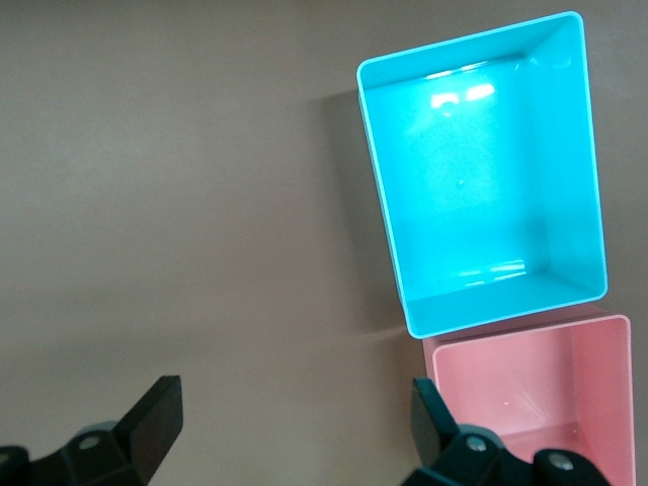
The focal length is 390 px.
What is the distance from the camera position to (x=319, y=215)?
1.756 feet

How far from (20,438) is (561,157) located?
863mm

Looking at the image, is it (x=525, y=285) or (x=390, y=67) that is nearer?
(x=390, y=67)

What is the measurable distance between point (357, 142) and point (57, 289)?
0.468 meters

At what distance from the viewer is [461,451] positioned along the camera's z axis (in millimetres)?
102

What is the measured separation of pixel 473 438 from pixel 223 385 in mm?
537

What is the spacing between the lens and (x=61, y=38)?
48.8cm

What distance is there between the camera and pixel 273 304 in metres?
0.558

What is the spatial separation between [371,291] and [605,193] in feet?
1.145

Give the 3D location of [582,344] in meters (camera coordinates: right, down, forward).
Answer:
(0.364, 0.142, 0.551)

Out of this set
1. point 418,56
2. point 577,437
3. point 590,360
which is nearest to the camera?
point 418,56

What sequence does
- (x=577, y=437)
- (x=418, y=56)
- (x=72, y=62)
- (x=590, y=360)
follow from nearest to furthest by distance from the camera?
(x=418, y=56) < (x=72, y=62) < (x=590, y=360) < (x=577, y=437)

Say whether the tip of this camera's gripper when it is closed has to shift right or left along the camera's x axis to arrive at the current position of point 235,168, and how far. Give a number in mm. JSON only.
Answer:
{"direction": "left", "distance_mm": 110}

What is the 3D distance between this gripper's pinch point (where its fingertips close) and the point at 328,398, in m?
0.458

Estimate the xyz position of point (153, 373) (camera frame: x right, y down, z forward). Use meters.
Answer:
(-0.256, 0.190, 0.576)

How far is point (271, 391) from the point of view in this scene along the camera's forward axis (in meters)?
0.585

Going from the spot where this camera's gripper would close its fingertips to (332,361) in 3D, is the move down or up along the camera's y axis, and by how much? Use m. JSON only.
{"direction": "down", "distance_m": 0.113}

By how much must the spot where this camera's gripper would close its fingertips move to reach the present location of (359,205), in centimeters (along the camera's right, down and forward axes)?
(5.6, -11.4, 36.9)

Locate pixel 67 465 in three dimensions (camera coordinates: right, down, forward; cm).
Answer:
(-6.5, 5.6, 9.8)

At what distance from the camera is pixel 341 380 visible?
0.583 meters

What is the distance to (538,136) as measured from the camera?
1.681 ft

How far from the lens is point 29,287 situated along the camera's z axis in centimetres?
54.8

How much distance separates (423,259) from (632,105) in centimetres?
33.7

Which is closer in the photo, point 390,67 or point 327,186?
point 390,67

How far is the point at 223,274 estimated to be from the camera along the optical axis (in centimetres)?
54.9

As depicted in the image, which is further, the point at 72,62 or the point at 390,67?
the point at 72,62

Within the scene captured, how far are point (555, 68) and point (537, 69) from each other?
37 millimetres
